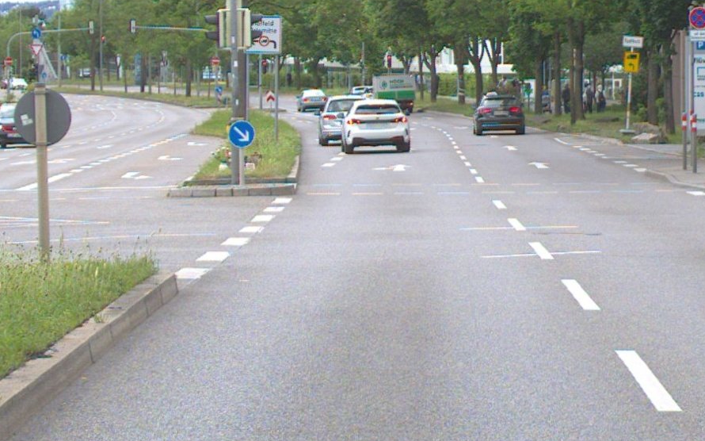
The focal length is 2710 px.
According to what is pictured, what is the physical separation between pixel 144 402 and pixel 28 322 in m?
1.56

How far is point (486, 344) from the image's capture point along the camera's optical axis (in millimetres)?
16714

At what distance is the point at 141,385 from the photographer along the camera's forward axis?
1415cm

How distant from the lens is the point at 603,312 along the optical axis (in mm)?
19096

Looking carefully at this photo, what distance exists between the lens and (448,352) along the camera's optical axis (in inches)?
632

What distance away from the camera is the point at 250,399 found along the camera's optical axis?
1349cm

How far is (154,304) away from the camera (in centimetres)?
1731

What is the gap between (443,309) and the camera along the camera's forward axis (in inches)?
749

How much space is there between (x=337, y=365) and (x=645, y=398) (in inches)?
85.0

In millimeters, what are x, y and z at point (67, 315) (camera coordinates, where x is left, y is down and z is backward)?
(1645, 545, -15815)

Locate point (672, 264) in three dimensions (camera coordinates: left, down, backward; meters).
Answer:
(-2.92, 0.40, -24.67)

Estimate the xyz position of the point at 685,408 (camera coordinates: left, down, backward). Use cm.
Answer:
(-163, 91, -1327)

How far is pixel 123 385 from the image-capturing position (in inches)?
556

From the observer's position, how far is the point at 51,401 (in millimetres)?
12596

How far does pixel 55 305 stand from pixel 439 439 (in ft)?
15.2
